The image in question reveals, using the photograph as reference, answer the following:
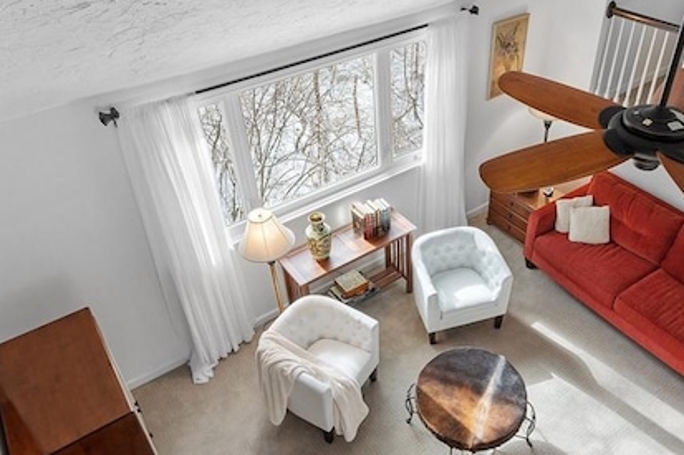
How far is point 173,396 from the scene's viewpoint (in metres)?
4.11

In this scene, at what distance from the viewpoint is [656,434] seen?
3.56m

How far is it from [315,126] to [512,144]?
2058 millimetres

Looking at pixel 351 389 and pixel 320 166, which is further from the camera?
pixel 320 166

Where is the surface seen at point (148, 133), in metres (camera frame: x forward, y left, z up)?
(3.31, 1.04, 0.52)

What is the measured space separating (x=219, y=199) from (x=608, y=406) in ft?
9.24

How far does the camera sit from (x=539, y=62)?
16.3 ft

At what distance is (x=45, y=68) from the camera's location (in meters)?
1.97

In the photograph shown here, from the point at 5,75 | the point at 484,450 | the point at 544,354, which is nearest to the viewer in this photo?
the point at 5,75

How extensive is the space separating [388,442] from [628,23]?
3617 mm

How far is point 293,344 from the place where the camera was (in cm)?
369

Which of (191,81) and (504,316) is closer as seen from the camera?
(191,81)

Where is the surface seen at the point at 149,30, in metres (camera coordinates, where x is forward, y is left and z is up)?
(1.91, 0.60, 0.62)

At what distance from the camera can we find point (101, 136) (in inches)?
129

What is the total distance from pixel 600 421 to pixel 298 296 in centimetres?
215

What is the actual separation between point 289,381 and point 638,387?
2.29 meters

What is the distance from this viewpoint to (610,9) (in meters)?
4.37

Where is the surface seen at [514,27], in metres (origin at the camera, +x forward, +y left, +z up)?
(4.53, -1.37, 1.59)

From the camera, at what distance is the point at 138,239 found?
12.1 ft

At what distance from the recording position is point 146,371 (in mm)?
4201

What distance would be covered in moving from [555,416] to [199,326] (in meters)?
2.38

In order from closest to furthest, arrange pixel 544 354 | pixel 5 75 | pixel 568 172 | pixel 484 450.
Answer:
pixel 568 172
pixel 5 75
pixel 484 450
pixel 544 354

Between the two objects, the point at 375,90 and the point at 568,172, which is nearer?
the point at 568,172
